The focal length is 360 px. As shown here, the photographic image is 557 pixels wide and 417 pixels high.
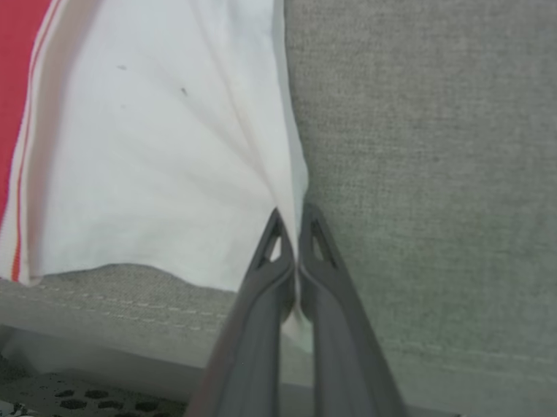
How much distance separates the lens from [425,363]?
0.124 metres

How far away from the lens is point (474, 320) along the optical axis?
0.390ft

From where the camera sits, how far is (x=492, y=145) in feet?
0.366

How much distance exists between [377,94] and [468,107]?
3.0cm

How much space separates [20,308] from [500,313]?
0.192m

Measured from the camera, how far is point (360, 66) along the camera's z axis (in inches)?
4.52

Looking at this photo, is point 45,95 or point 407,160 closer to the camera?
point 407,160

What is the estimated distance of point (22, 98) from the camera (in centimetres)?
14.6

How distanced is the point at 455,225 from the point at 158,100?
113 mm

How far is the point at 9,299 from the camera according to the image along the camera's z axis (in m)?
0.159

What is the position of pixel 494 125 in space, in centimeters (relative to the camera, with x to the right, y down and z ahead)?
(7.0, -2.7, 11.1)

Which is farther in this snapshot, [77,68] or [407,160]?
[77,68]

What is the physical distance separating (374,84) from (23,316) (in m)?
0.174

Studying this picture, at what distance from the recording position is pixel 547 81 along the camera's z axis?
0.349 ft

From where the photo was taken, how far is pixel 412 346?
12.4 cm

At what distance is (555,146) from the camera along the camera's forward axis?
4.26 inches

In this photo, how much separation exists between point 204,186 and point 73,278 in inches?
2.94

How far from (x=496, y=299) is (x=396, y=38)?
0.304ft

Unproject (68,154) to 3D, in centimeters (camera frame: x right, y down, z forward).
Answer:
(-7.9, -2.1, 13.6)

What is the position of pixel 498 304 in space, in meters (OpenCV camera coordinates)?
(0.074, 0.032, 0.117)

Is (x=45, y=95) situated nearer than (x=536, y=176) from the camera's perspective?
No
